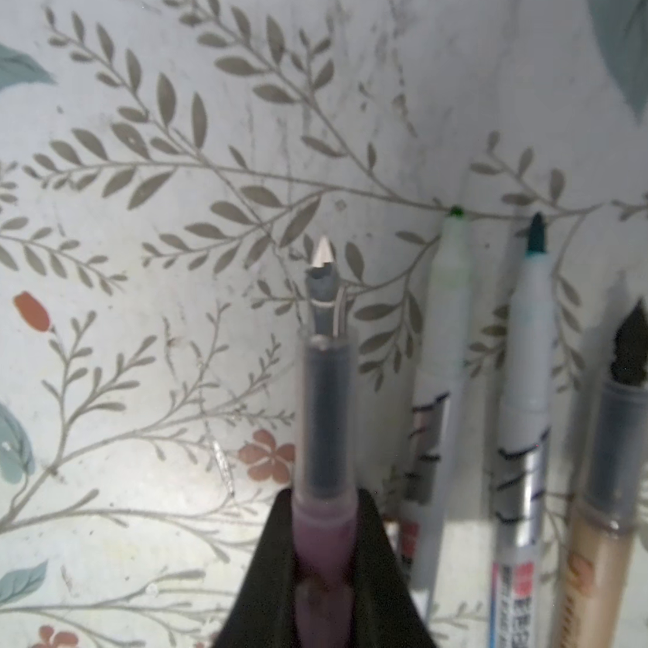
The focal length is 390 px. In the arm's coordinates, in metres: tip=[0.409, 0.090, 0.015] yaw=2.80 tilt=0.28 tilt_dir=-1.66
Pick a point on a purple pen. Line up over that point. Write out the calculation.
Purple pen: at (313, 544)
Spot straight below the gripper: (322, 512)
Offset right in the picture ≈ 0.000 m
Offset up in the picture ≈ 0.012 m (as if seen from straight overhead; perspective puts the point's pixel below the landing spot)
Picture right, in the arm's axes = (cos(yaw), sin(yaw)) = (cos(2.80), sin(2.80)) = (-0.942, 0.335)
Picture up, in the arm's axes = (-sin(yaw), cos(yaw)) = (-0.335, -0.942)
Move = offset right × picture right + offset up × picture up = 0.000 × (-0.942, 0.335) + 0.012 × (-0.335, -0.942) = (-0.004, -0.011) m
New position = tip + move = (0.409, 0.090) + (-0.004, -0.011) = (0.405, 0.079) m
Length of the move = √((-0.004)² + (-0.011)²) = 0.012 m
Lined up before the move (within 0.02 m)? 0.012 < 0.02, so yes
